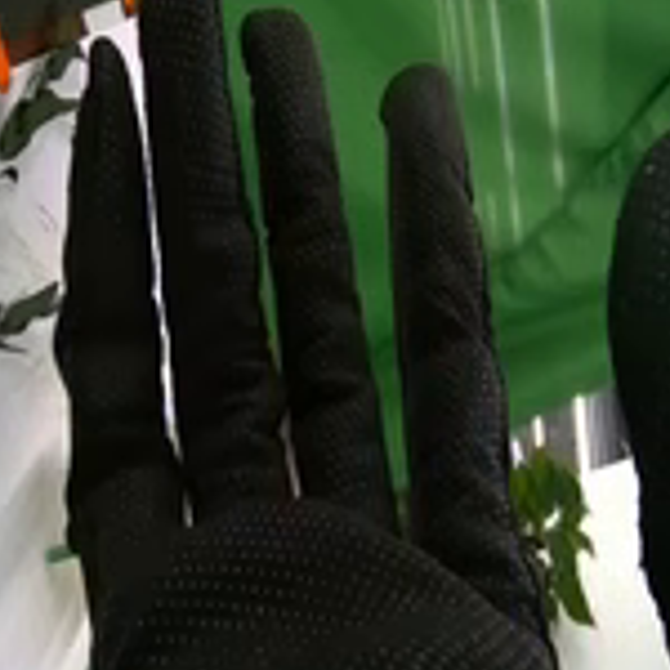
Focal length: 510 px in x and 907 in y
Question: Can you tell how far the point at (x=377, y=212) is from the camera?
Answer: Looks like 4.5 ft.

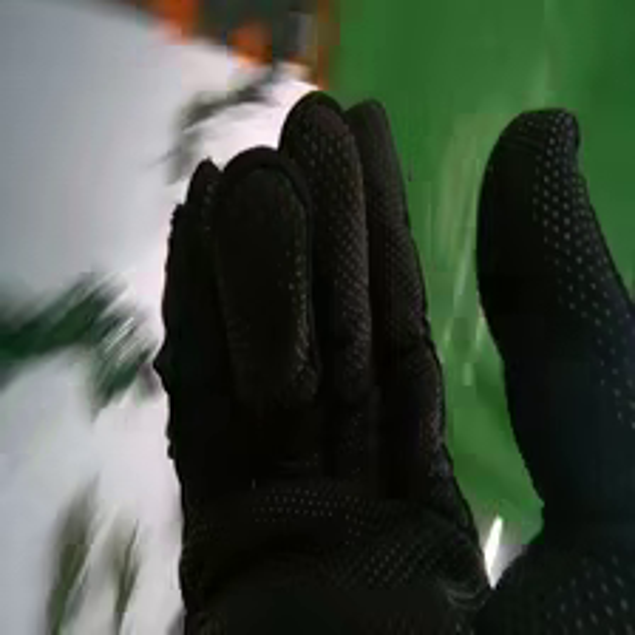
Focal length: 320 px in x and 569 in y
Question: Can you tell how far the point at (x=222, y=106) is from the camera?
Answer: Looks like 0.8 ft.

